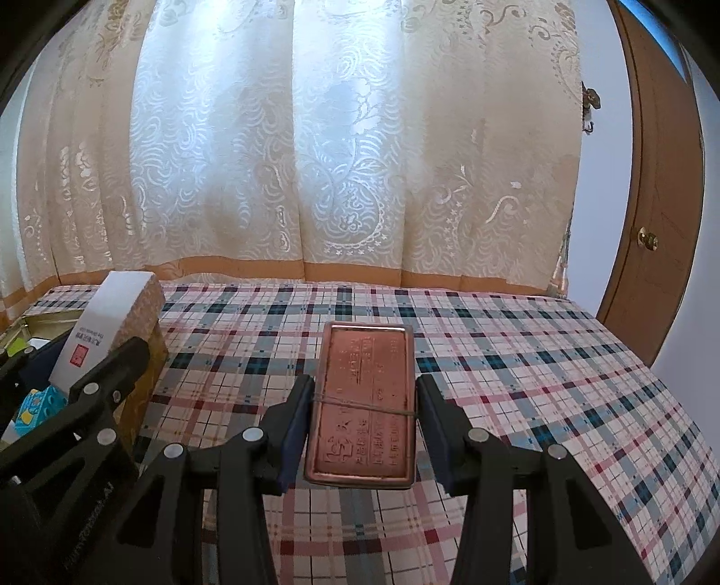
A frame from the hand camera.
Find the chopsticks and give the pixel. no chopsticks in view
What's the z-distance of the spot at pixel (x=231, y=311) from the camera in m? 0.324
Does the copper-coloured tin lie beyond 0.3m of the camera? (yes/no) no
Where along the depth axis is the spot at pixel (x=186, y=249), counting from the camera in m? 0.381
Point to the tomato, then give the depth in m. not visible
